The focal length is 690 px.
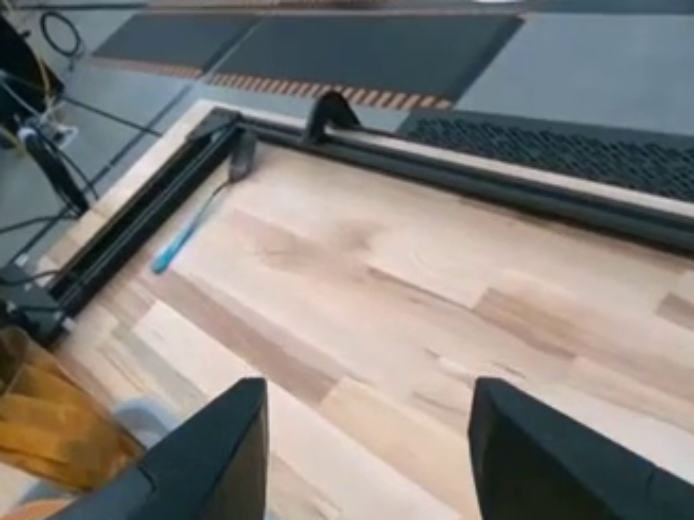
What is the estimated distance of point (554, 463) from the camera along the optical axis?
7.7 cm

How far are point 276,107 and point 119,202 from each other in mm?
2217

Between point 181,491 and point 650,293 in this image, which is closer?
point 181,491

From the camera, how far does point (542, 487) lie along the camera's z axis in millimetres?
80

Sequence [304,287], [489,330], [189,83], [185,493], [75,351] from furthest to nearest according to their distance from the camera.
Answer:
[189,83]
[75,351]
[304,287]
[489,330]
[185,493]

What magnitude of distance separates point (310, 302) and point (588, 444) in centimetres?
54.2

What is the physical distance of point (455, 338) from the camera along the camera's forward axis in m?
0.52

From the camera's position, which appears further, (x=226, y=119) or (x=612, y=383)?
(x=226, y=119)

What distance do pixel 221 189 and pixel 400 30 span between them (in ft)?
7.71

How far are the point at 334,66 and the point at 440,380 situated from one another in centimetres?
269.9

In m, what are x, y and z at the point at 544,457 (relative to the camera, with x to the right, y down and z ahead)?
(0.023, 0.023, 0.080)

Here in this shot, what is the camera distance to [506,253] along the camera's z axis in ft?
1.81

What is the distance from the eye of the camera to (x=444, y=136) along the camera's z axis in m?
1.17

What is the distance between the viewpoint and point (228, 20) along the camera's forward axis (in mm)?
4024

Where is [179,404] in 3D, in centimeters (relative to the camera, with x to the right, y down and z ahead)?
(-15.2, 13.1, 60.8)

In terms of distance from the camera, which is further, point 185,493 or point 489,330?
point 489,330

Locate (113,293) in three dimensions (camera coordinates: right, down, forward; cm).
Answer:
(-27.2, 4.0, 78.3)

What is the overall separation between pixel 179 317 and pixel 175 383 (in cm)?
8.7

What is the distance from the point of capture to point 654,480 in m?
0.07

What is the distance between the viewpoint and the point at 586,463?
0.07 meters

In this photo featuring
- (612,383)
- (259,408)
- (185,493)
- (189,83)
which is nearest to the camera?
(185,493)

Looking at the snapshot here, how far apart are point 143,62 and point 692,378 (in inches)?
169.57

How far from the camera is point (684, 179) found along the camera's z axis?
0.88 m
